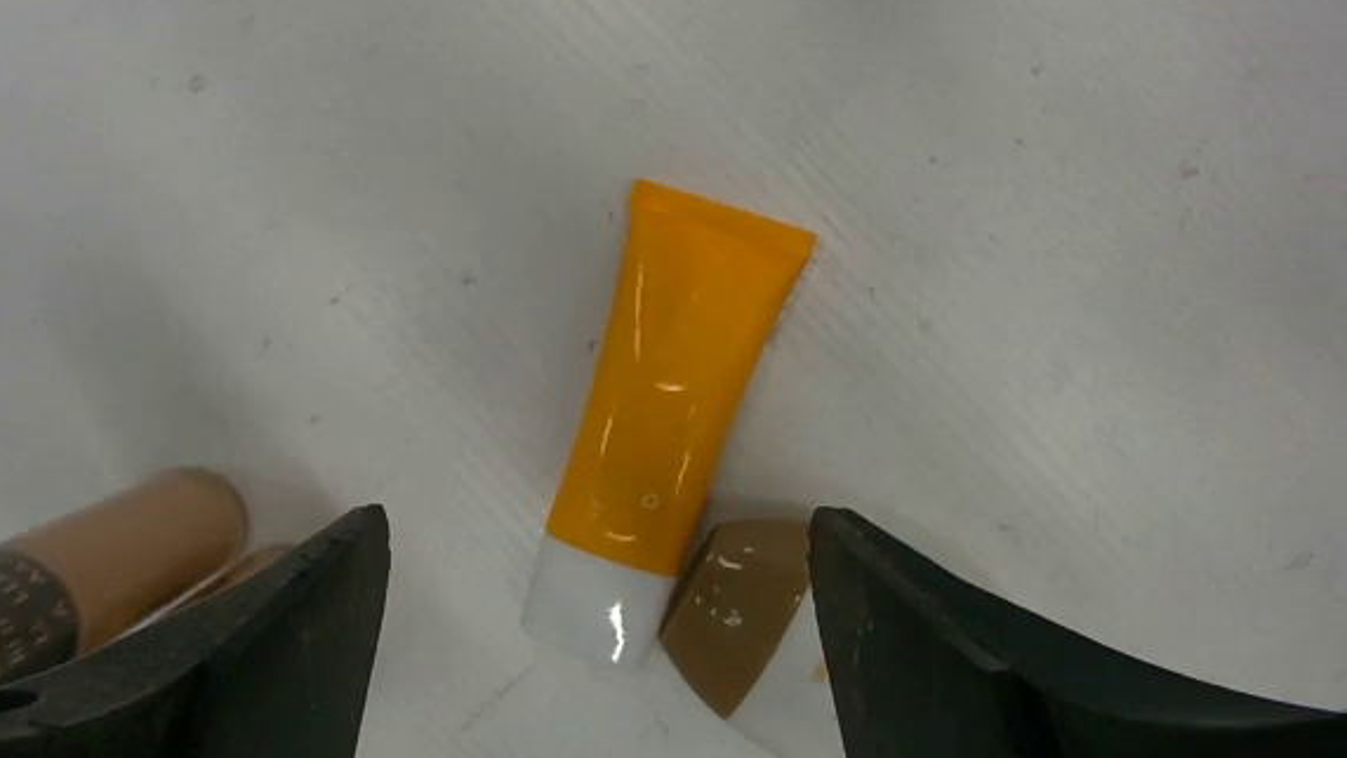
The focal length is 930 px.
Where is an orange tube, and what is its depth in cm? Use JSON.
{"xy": [712, 269], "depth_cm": 22.1}
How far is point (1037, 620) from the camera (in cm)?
9.2
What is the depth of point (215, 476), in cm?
24.8
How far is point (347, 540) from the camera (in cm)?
12.7
